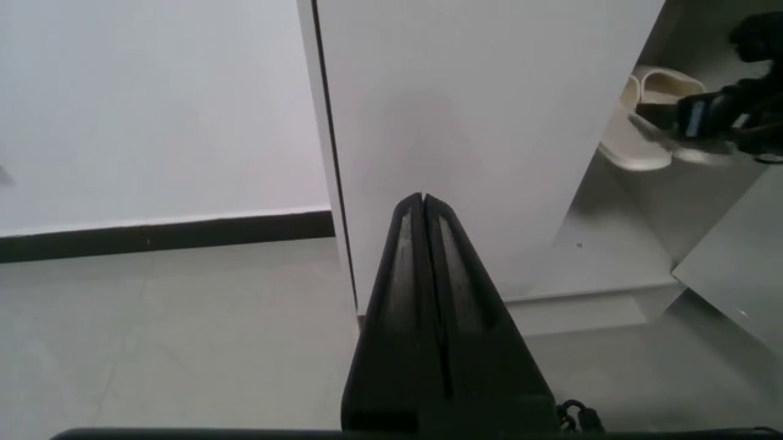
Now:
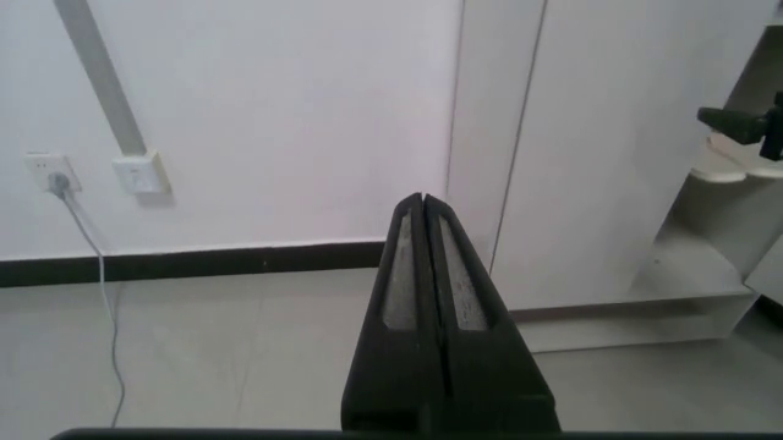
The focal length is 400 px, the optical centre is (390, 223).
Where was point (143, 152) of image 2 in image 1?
out of view
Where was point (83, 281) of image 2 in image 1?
out of view
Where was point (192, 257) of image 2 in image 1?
[51, 237]
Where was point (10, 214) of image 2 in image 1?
out of view
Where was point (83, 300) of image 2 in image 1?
out of view
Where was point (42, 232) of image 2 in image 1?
out of view
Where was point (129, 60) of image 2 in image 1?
out of view
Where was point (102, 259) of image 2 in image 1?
out of view
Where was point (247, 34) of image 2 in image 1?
out of view
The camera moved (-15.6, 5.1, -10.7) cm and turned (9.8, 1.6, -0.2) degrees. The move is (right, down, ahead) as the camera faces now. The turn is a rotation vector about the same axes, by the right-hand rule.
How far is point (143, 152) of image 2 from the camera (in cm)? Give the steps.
Match in image 1: out of view, so can't triangulate
Depth by eye ≈ 49.7 cm
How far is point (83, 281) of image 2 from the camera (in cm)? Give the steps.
Match in image 1: out of view, so can't triangulate
Depth by eye ≈ 59.6 cm
